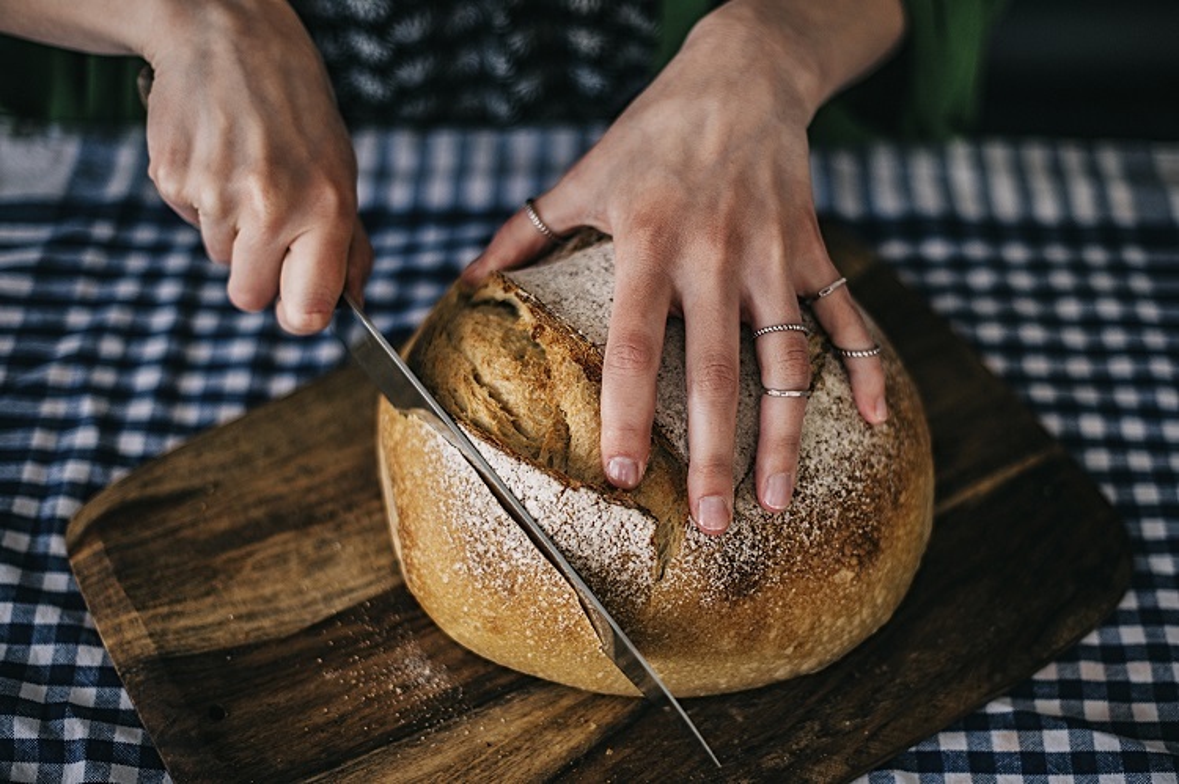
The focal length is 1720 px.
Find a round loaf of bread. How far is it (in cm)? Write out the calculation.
Location: (643, 530)
Endpoints: (379, 426), (912, 577)
Apparent span = √((912 - 379)² + (577 - 426)²) = 554 px
True span ≈ 21.0 cm
Depth = focal length × true span / apparent span = 1720 × 21.0 / 554 = 65.2 cm
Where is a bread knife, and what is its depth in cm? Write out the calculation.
Location: (511, 505)
Endpoints: (341, 297), (719, 764)
Apparent span = √((719 - 341)² + (764 - 297)²) = 601 px
True span ≈ 22.5 cm
Depth = focal length × true span / apparent span = 1720 × 22.5 / 601 = 64.4 cm
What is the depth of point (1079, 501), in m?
0.748
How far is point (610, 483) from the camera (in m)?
0.634
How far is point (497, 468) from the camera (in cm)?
64.1
